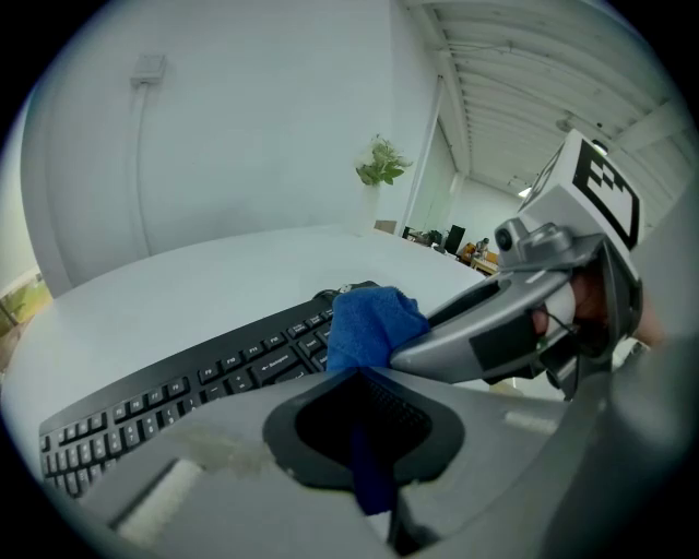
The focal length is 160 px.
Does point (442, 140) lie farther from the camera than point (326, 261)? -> Yes.
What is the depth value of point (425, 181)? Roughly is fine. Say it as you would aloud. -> Seven feet.
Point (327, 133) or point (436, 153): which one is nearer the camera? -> Point (327, 133).
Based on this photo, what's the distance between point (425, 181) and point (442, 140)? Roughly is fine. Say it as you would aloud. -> Three feet.
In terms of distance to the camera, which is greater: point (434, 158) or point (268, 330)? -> Point (434, 158).
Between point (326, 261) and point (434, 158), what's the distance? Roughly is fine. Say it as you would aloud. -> Nine feet.
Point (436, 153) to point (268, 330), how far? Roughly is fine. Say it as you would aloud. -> Ten feet.
